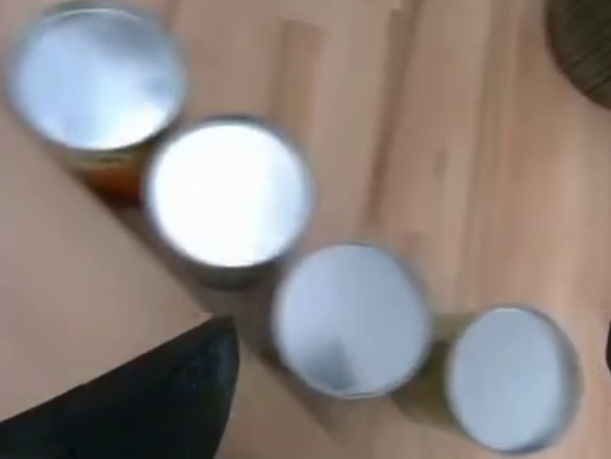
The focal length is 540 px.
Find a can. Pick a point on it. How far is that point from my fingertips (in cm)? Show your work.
Where the fingertips would meet: at (433, 333), depth ~ 10.9 cm
Can: at (95, 80), depth ~ 23.2 cm
Forward = object depth - fingertip depth = 23.2 - 10.9 = 12.3 cm
Right of the fingertips ~ -13.5 cm
Down from the fingertips ~ -8.8 cm
Total distance = sqrt(forward**2 + right**2 + down**2) = sqrt(12.3**2 + (-13.5)**2 + (-8.8)**2) = 20.3 cm
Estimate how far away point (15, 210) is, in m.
0.26
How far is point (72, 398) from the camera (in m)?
0.07
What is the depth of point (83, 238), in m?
0.26
